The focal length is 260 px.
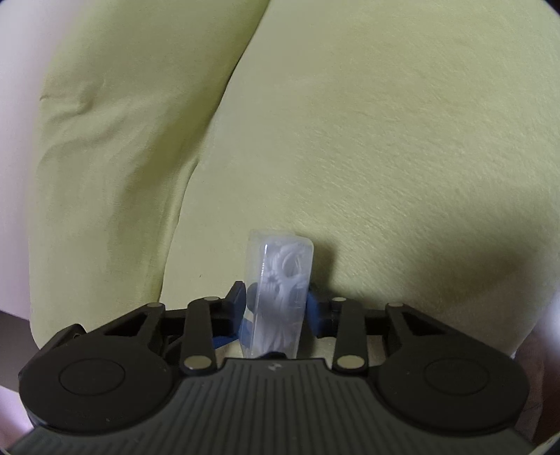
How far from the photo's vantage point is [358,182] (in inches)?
6.37

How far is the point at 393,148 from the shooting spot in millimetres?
142

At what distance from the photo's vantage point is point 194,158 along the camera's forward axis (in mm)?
557

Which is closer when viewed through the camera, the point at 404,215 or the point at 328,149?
the point at 404,215

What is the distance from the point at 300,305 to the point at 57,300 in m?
0.702

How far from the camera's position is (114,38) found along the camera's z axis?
0.383 m

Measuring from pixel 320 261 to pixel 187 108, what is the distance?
18.54 inches

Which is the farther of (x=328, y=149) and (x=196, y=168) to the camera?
(x=196, y=168)

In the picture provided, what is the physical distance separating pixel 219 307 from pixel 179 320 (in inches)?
0.73

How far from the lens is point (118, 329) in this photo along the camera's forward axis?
0.069 m

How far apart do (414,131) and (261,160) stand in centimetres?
17.7

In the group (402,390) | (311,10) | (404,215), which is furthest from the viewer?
(311,10)

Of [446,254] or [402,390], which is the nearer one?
[402,390]

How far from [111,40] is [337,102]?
53.7 centimetres

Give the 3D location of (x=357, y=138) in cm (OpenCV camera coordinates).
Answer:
(5.8, -5.8, 16.8)

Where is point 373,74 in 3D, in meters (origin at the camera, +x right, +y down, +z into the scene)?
(0.075, -0.110, 0.162)

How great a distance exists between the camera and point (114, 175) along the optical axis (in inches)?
18.99

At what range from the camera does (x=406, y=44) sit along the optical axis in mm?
137

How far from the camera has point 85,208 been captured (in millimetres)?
483

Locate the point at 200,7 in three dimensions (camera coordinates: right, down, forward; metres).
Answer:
(-0.155, -0.460, 0.403)

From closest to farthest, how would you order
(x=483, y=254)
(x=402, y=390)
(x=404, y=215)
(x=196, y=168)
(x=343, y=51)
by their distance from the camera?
(x=402, y=390) → (x=483, y=254) → (x=404, y=215) → (x=343, y=51) → (x=196, y=168)

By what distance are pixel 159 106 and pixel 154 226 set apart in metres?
0.267

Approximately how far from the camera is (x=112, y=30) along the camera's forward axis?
0.371m
